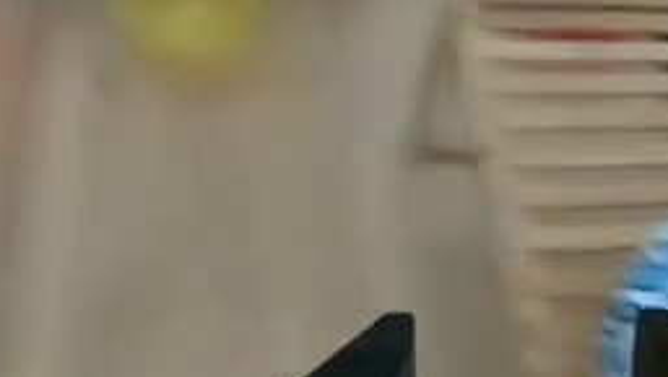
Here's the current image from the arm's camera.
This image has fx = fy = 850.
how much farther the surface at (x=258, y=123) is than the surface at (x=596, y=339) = 0.277 meters
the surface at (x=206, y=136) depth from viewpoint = 0.650 meters
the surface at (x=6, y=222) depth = 0.595 meters
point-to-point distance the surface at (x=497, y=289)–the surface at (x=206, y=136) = 0.246 meters
